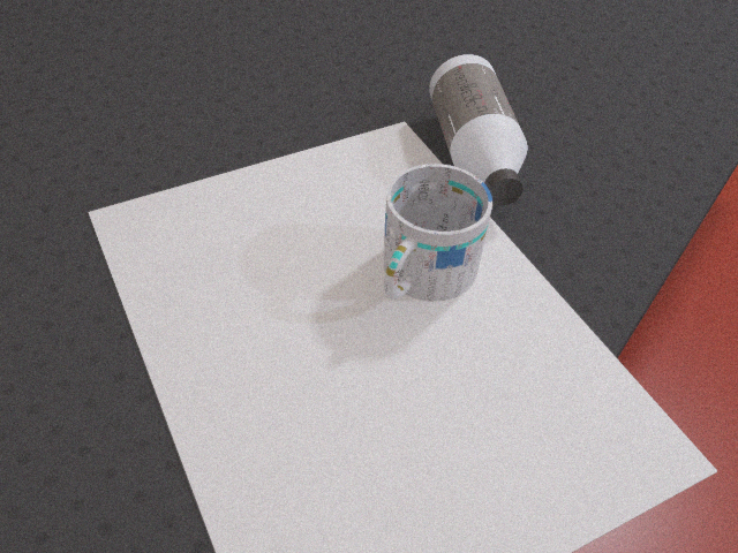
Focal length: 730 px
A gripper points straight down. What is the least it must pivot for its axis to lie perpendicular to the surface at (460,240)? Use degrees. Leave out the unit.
90
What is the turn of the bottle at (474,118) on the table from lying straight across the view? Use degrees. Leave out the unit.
82
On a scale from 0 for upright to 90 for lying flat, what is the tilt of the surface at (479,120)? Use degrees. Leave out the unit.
68
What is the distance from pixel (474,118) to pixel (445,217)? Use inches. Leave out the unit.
4
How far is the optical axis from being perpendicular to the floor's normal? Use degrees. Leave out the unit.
48
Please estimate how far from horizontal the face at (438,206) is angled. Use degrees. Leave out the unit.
89
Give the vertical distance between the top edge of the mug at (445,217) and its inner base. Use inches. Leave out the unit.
3
